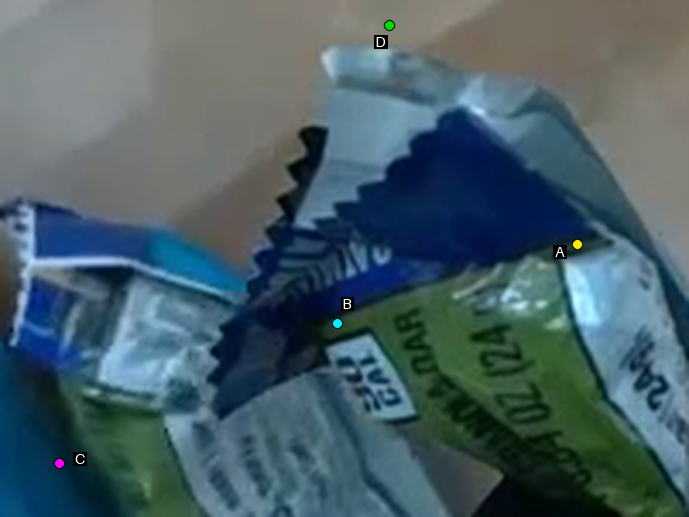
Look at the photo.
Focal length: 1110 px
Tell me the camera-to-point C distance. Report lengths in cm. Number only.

13.5

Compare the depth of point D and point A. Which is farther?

point D

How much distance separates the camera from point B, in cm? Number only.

8.4

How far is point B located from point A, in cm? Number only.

1.9

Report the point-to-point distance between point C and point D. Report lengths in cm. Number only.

6.3

